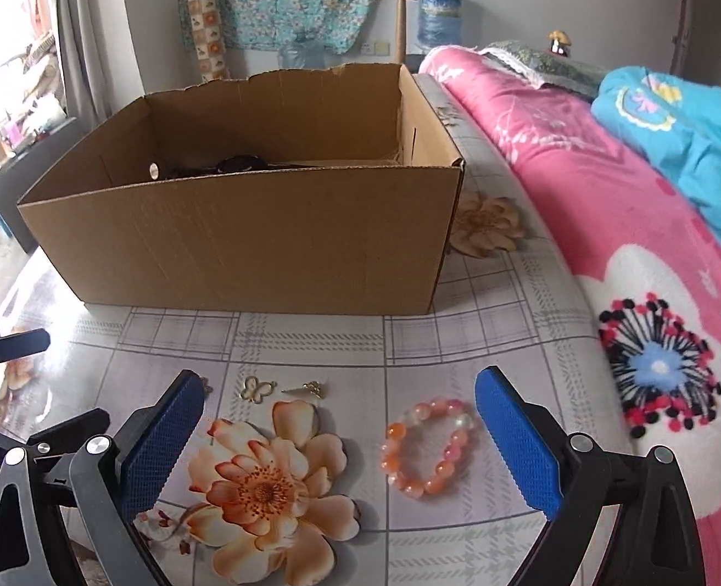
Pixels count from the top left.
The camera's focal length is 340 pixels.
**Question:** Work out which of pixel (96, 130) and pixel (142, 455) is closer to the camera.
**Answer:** pixel (142, 455)

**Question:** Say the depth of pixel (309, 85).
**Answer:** 0.291 m

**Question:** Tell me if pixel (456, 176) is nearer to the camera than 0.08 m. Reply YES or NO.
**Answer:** NO

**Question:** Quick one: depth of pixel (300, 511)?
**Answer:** 0.146 m

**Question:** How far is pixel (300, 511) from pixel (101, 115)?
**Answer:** 2.053 m

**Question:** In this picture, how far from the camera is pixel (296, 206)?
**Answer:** 0.151 m

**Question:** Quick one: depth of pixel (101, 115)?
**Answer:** 1.237 m

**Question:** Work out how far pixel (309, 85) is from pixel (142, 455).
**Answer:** 0.338 m

